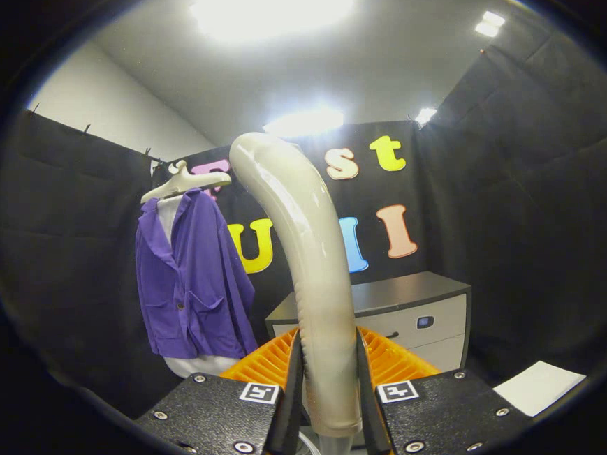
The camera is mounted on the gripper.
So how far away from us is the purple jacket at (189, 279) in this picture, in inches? 22.1 in
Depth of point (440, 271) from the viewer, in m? 0.908 m
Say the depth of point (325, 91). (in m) 2.356 m
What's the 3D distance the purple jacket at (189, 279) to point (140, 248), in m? 0.259 m
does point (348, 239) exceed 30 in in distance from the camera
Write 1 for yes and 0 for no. 1
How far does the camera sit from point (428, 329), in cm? 43.7 cm
